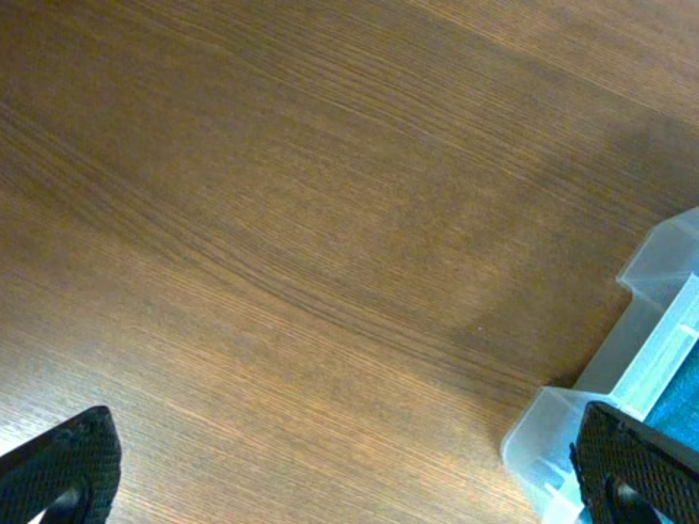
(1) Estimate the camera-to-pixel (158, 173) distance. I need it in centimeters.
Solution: 38 cm
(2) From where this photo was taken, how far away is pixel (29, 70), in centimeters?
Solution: 39 cm
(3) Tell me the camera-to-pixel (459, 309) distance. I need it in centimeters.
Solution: 37 cm
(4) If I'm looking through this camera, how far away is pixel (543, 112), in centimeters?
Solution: 39 cm
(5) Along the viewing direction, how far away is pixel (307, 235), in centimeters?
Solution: 38 cm
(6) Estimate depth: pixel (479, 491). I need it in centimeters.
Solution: 36 cm
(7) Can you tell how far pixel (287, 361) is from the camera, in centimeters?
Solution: 37 cm
